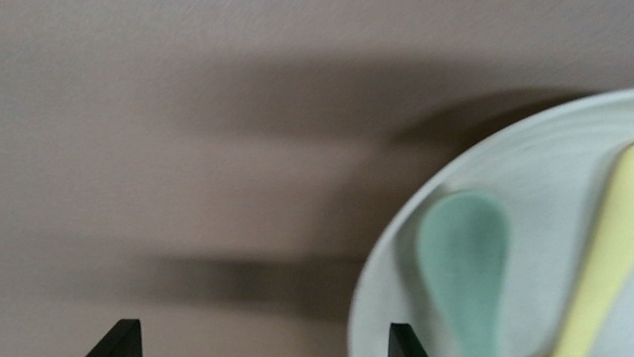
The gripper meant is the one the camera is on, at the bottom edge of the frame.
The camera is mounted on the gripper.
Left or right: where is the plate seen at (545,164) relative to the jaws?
right

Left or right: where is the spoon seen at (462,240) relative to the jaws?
right

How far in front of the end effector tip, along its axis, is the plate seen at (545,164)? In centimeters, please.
approx. 0.8 cm

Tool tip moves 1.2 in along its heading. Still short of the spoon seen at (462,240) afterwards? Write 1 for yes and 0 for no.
0

